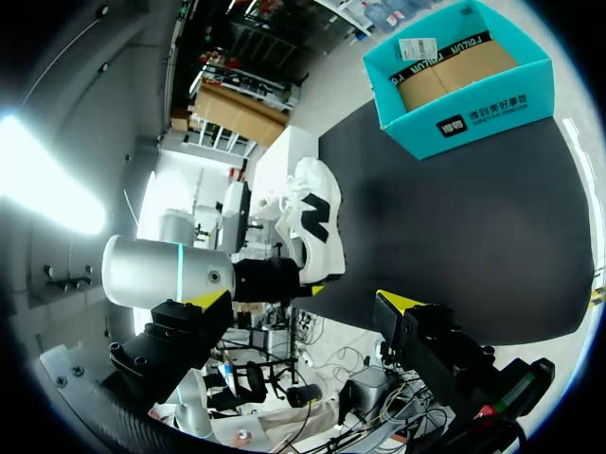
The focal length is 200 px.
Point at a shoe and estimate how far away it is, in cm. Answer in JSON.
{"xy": [310, 200], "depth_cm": 41.3}
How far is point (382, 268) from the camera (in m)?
0.461
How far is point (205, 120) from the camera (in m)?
3.292
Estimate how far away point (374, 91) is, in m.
0.349
